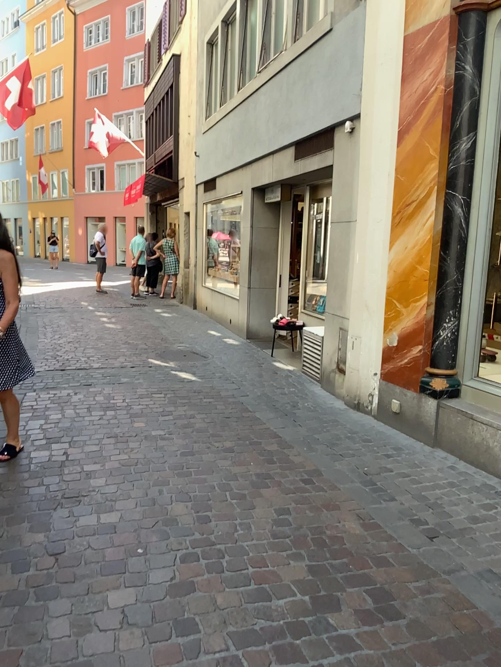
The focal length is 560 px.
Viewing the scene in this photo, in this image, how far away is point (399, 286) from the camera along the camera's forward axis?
427 centimetres

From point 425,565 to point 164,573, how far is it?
1173mm

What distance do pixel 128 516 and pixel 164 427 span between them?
1406mm

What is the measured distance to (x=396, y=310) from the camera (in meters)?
4.30

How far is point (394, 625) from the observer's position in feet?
6.90

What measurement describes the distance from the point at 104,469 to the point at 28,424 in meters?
1.05

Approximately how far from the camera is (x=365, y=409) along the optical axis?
16.0 feet

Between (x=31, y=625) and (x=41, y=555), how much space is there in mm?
457

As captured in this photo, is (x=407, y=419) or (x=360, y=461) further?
(x=407, y=419)

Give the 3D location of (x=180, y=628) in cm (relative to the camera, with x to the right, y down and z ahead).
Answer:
(-26, 108, 203)

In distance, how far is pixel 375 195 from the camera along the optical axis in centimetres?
453

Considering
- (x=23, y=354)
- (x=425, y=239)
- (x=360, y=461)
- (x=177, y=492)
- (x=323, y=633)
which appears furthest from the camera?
(x=425, y=239)

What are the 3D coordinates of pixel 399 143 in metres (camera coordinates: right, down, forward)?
(1.11, -1.42, 4.19)

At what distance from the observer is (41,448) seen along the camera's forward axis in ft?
12.1

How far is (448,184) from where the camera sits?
4000 mm

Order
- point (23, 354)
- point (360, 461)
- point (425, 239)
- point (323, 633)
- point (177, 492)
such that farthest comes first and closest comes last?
point (425, 239) → point (360, 461) → point (23, 354) → point (177, 492) → point (323, 633)

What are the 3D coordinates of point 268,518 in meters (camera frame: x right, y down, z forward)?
(0.09, 0.97, 2.89)

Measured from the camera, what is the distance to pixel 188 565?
2420mm

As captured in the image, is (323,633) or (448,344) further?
(448,344)

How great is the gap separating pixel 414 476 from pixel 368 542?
945mm

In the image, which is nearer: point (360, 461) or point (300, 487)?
point (300, 487)

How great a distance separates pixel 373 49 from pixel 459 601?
4019 mm

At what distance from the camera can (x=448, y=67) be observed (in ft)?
12.7
